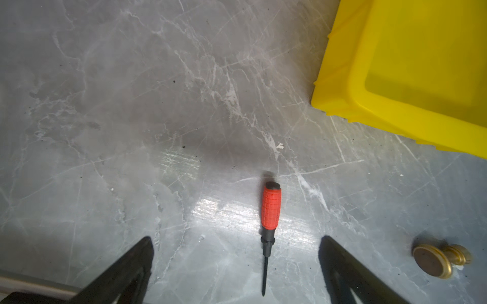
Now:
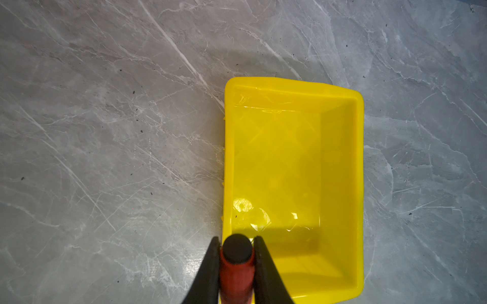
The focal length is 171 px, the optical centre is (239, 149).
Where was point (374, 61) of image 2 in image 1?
out of view
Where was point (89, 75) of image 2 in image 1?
out of view
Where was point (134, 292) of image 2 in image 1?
[191, 105]
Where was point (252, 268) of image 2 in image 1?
on the gripper
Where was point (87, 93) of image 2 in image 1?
out of view
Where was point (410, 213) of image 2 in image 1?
out of view
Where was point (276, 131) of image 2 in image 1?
out of view
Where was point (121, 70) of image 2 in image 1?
out of view
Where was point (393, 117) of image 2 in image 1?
out of view
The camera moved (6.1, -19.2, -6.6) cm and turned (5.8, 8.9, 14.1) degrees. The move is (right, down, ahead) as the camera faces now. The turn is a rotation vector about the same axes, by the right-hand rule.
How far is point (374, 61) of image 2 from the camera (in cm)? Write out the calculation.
Same point in image 1: out of view, so can't triangulate
Estimated depth ≈ 32.2 cm
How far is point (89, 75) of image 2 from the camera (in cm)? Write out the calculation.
Same point in image 1: out of view, so can't triangulate
Estimated depth ≈ 23.2 cm
